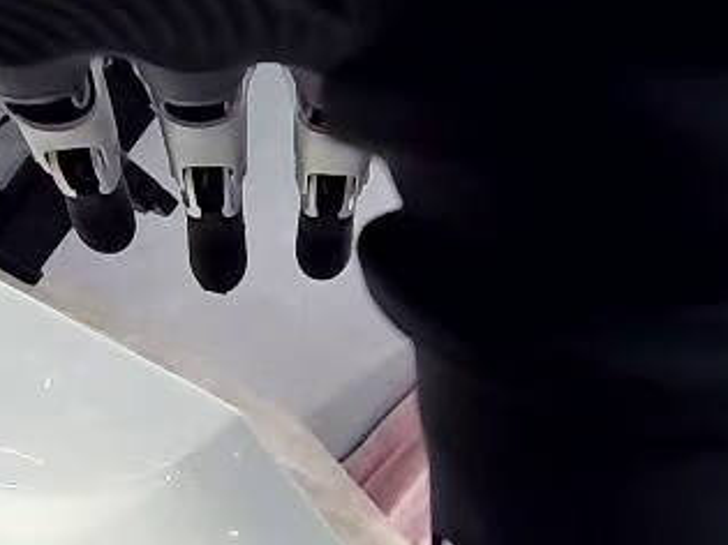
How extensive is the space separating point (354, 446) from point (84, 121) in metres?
0.753

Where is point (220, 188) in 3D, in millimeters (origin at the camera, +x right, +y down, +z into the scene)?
(-37, -21, 178)

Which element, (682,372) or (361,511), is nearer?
(682,372)

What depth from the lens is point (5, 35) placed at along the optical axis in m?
0.074

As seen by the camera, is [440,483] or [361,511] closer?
[440,483]

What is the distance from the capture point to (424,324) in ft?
0.207

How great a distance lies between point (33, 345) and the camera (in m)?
0.431

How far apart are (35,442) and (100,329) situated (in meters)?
0.100

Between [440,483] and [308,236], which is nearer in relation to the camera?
[440,483]

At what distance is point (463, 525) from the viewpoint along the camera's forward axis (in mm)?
78

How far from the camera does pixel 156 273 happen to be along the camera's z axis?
0.589 m

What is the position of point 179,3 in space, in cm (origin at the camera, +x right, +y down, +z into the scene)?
(-1.8, -2.5, 6.8)

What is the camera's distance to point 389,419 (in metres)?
0.826

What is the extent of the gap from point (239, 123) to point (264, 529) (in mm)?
388

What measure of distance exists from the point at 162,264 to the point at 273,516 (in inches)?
9.40

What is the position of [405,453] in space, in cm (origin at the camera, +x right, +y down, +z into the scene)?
(4.8, 21.8, 81.6)

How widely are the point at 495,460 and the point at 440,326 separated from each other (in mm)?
18

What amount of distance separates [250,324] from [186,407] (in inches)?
6.42

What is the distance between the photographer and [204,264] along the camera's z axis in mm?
210

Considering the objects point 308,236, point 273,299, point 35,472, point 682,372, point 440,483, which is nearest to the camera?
point 682,372

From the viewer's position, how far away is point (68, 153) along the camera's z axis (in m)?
0.153

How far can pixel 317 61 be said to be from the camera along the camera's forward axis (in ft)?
0.210

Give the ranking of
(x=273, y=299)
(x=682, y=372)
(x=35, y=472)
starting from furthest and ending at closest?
(x=273, y=299) > (x=35, y=472) > (x=682, y=372)
